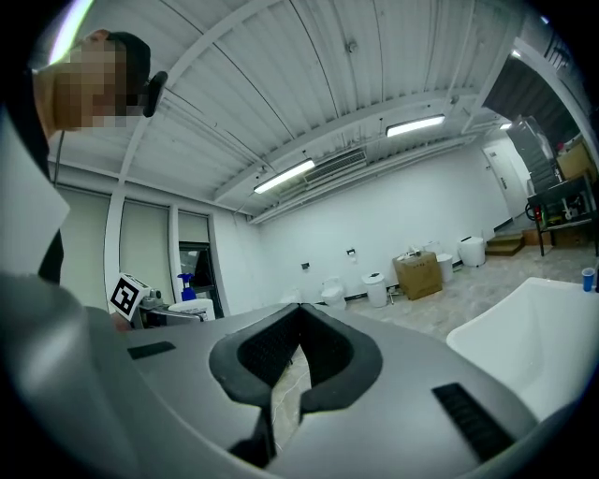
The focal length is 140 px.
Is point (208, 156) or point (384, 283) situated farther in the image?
point (384, 283)

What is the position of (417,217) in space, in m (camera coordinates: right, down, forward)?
(2.581, -0.368, 2.567)

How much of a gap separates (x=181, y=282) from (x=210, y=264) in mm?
869

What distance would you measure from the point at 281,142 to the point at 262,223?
2.596 m

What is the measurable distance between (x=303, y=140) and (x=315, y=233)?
213.7 centimetres

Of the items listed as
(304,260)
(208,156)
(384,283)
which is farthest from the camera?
(304,260)

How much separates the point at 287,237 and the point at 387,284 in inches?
106.17

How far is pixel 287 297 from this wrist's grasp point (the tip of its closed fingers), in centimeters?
324.8

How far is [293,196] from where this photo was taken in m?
3.375

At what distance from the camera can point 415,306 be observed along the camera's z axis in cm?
165.6

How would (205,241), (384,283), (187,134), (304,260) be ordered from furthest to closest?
(304,260)
(205,241)
(384,283)
(187,134)

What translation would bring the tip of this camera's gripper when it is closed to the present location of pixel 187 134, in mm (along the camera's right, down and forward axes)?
(-1454, -1358, 1214)

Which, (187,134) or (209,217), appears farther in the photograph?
(209,217)

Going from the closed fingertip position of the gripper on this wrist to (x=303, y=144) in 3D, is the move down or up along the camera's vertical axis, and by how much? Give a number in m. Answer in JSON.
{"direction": "up", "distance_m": 1.390}

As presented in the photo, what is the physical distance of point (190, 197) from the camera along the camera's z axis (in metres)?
2.244

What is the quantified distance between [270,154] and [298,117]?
0.739 meters

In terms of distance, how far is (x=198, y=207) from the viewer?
8.257ft

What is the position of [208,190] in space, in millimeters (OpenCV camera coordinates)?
(-1897, -910, 2569)

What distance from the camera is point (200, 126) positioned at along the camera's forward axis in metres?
1.321

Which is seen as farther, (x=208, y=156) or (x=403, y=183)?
(x=403, y=183)

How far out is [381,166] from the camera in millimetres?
2623

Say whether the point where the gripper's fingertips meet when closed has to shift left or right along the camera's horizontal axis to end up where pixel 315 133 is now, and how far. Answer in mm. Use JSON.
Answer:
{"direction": "right", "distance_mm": 243}

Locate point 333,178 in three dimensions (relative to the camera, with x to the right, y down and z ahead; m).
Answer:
(0.727, -1.212, 2.895)

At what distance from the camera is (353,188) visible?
10.515 feet

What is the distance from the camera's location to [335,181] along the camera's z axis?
2916 millimetres

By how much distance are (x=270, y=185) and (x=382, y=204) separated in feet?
8.085

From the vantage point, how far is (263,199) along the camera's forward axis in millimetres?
3593
